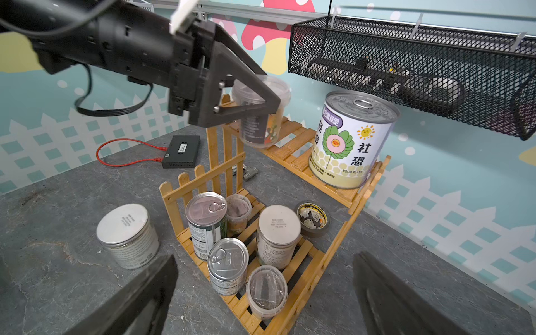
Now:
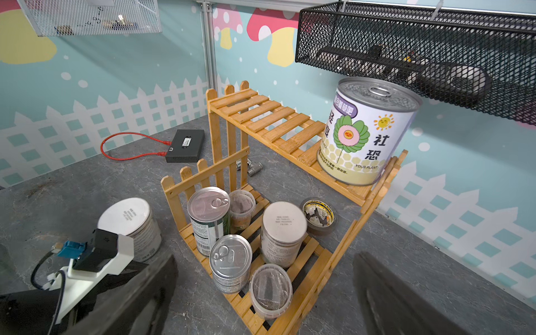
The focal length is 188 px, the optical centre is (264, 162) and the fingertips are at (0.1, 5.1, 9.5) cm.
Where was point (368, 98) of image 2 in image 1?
[352, 111]
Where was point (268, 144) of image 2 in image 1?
[263, 151]
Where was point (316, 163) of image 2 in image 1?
[308, 169]
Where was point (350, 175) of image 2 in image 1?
[338, 179]
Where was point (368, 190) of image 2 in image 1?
[355, 193]
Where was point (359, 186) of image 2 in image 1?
[347, 189]
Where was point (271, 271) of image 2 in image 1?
[267, 272]
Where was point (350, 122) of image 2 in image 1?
[337, 132]
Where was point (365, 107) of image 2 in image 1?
[349, 119]
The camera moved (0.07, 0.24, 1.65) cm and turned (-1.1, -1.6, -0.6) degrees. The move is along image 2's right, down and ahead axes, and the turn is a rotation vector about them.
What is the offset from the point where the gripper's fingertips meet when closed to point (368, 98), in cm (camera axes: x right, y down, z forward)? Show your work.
Same point in image 1: (352, 111)
Lens distortion: small
Corrected for the turn = (352, 111) rotated by (1.1, 1.6, 0.6) degrees = (360, 107)
Parallax in y = 107 - 98 = 9 px, too small to triangulate
Depth ≈ 16.7 cm
Right of the camera ≈ 9.3 cm
Down from the camera ≈ -5.3 cm
From the fingertips = (right, down, depth) - fingertips = (9.3, -5.3, 16.7) - (0.1, 5.1, 9.5) = (9.2, -10.4, 7.2) cm
Would closing now pinch that exact spot? no
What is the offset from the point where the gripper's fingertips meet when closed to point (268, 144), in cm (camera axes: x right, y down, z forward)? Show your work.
Same point in image 1: (263, 151)
Lens distortion: small
Corrected for the turn = (263, 151) rotated by (1.1, 1.6, 0.6) degrees = (268, 147)
Parallax in y = 147 - 144 = 3 px, too small to triangulate
Depth ≈ 26.5 cm
Right of the camera ≈ 0.7 cm
Down from the camera ≈ -2.3 cm
From the fingertips = (right, down, depth) - fingertips = (0.7, -2.3, 26.5) - (0.1, 5.1, 9.5) = (0.6, -7.4, 17.0) cm
Would closing now pinch that exact spot? no
